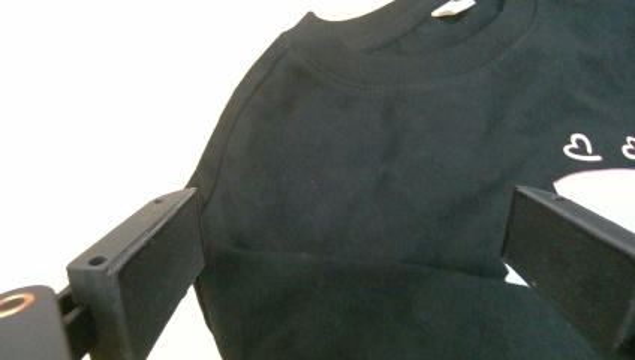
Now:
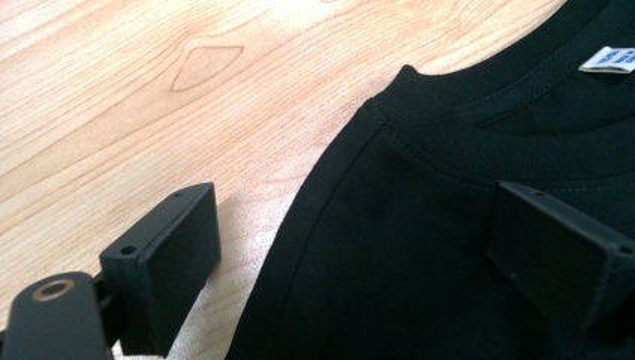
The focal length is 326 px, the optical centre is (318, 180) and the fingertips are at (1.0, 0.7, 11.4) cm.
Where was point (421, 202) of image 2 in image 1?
[319, 101]
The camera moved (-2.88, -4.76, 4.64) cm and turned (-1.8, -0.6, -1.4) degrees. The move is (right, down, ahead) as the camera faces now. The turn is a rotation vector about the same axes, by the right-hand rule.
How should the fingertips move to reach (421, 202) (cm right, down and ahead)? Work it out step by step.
In image 1: (319, 101)
Lens distortion: small
Without the rotation = (319, 101) rotated by (1.8, 0.6, 1.4) degrees = (325, 90)
Disparity in y = 90 - 202 = -112 px
Pixels from centre = 90 - 180 = -90 px
Depth = (focal length * move down - pixels from centre * move ahead) / disparity = (326 * (-4.76) - (-90) * 4.64) / (-112) = (-1551.76 - (-417.6)) / (-112) = -1134.16 / (-112) = 10.1 cm
Right of the camera = (x - centre x) * depth / focal length = (421 - 318) * 10.1 / 326 = 3.2 cm
Down from the camera = (y - centre y) * depth / focal length = (202 - 180) * 10.1 / 326 = 0.7 cm
From the fingertips = (right, down, depth) - fingertips = (3.2, 0.7, 10.1) - (1.0, 0.7, 11.4) = (2.2, 0.0, -1.3) cm
Between the fingers? maybe
